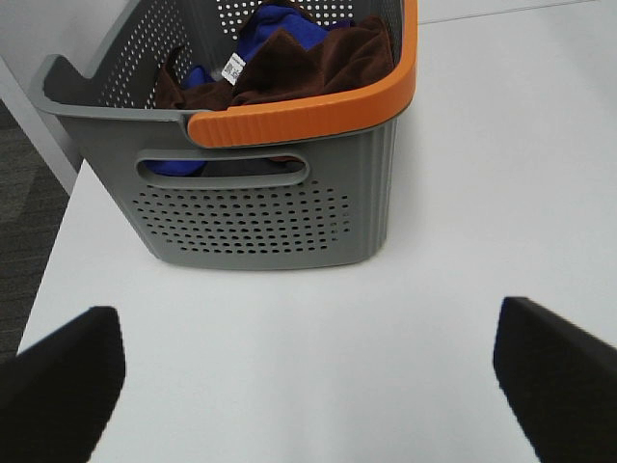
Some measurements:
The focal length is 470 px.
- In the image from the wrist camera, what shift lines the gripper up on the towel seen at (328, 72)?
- The offset is 28 millimeters to the right and 31 millimeters up.
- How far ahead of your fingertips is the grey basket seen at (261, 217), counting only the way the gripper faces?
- I'd say 241 millimeters.
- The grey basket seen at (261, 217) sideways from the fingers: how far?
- About 31 millimeters to the left.
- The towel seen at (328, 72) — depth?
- 487 millimeters or so.
